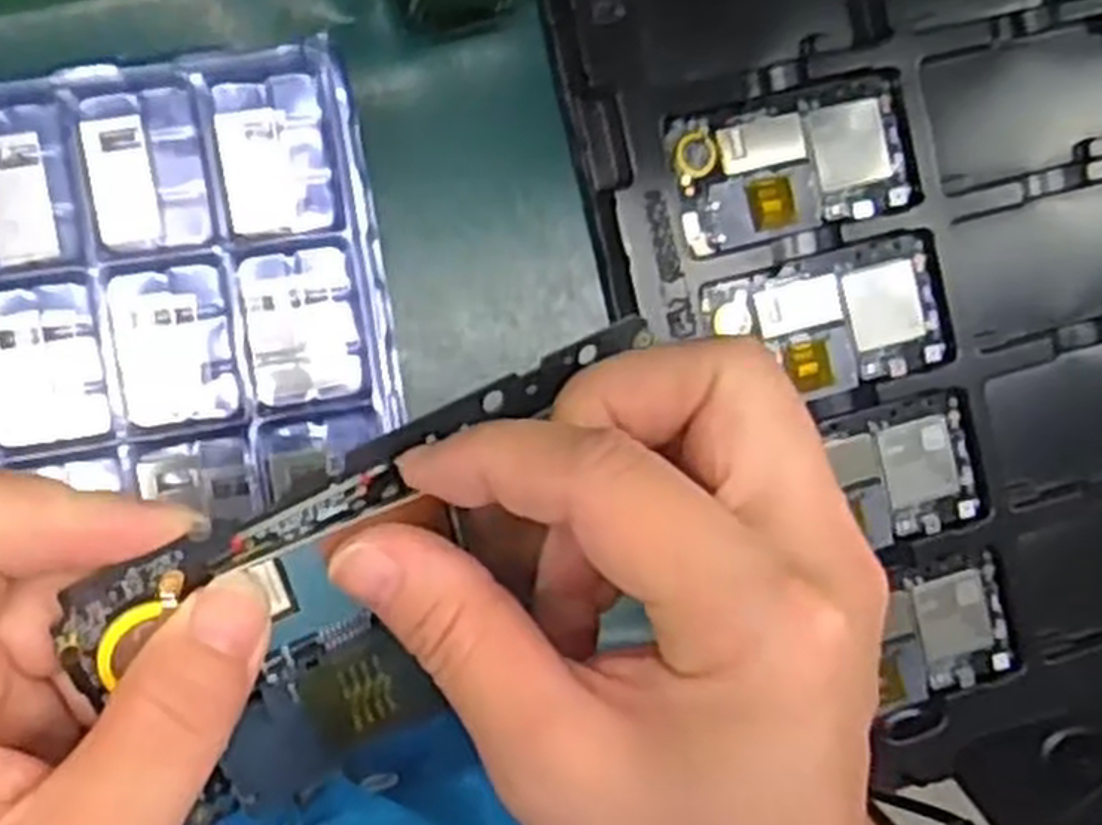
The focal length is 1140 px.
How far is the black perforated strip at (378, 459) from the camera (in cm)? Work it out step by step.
Opposite edges: (219, 573), (632, 318)
True size: about 9.2 cm
Size in pixels = sqrt((632 - 219)^2 + (573 - 318)^2) = 485 px
Distance = focal length * true size / size in pixels = 1140 * 9.2 / 485 = 21.6 cm
